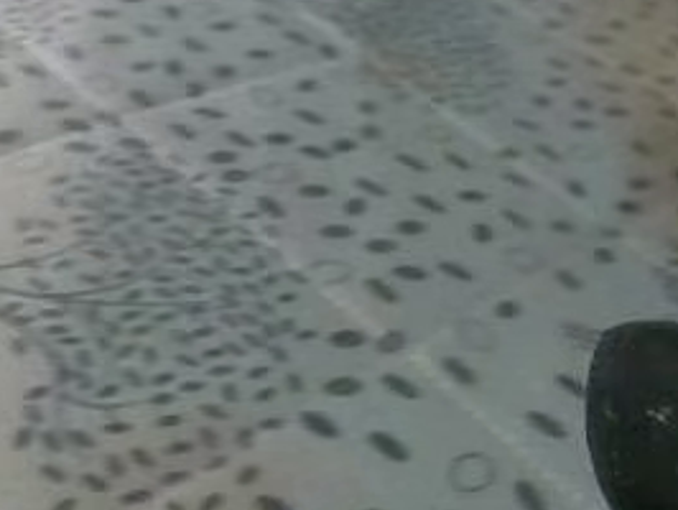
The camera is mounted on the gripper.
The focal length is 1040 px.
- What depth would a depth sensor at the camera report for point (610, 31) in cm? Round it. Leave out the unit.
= 40
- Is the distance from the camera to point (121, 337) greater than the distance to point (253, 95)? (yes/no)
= No.
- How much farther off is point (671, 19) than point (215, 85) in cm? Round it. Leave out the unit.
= 13
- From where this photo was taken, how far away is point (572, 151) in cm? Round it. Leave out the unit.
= 32
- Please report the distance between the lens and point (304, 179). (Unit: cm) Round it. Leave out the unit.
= 27
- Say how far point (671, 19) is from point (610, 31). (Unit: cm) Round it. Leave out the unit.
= 4
